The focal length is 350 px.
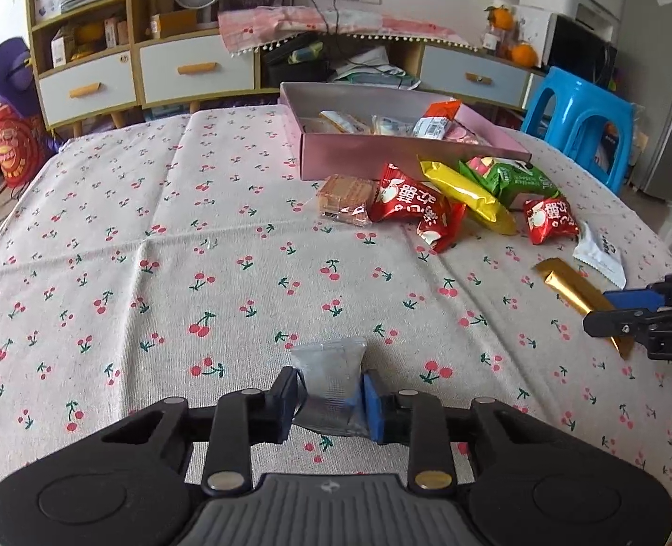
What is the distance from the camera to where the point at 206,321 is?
0.617ft

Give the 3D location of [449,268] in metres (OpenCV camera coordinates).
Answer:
(0.080, -0.003, 0.240)

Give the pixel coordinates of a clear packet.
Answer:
(330, 377)

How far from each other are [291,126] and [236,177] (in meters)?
0.078

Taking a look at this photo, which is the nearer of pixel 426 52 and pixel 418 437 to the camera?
pixel 418 437

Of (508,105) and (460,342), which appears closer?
(460,342)

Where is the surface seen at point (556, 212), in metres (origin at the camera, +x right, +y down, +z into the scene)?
(0.198, -0.057, 0.269)

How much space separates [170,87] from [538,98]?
1245mm

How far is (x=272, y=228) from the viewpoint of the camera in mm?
251

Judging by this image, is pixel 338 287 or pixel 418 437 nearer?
pixel 418 437

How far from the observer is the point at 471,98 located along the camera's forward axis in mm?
1149

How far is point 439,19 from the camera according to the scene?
113.3cm

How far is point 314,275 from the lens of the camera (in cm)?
22.1

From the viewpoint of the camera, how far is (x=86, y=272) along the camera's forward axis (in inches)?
8.17

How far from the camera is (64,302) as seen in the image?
0.186 meters

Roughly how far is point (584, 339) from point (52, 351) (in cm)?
35.0

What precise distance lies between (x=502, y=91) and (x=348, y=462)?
143.1 cm

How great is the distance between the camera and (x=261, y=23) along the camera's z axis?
862 millimetres
